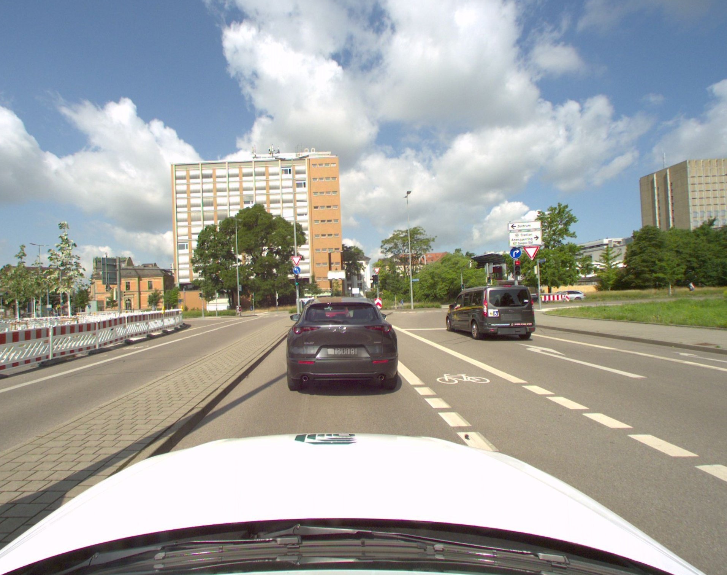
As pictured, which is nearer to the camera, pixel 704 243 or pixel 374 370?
pixel 374 370

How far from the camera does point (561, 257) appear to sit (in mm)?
60092

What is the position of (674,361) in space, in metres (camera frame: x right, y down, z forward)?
(6.53, 1.56, 8.73)

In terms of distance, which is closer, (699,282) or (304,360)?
(304,360)

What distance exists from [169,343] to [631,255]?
75.7m

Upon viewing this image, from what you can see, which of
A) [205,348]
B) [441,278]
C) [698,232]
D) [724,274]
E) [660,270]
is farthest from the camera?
[698,232]

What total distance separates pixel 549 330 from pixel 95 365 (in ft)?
52.3

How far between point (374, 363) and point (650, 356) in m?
7.49

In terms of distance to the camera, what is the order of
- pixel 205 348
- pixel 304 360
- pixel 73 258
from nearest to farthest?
pixel 304 360 → pixel 205 348 → pixel 73 258

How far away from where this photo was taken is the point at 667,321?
1489 centimetres

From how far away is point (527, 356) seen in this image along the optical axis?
9.35 m

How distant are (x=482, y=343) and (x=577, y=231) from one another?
191ft

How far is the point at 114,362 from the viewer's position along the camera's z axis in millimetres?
9145

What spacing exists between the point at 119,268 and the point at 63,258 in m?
16.3

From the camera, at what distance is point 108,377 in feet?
23.1

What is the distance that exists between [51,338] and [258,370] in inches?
276

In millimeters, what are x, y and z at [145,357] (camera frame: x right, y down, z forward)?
(-6202, 1955, 9677)

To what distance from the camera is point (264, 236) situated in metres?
65.6

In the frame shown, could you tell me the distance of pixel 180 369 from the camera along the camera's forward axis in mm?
6995

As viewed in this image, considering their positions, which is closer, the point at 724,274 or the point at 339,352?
the point at 339,352

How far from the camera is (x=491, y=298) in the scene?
493 inches

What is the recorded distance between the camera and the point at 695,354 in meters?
9.63

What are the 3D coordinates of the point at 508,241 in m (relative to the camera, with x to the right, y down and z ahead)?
(7.59, -2.42, 21.07)
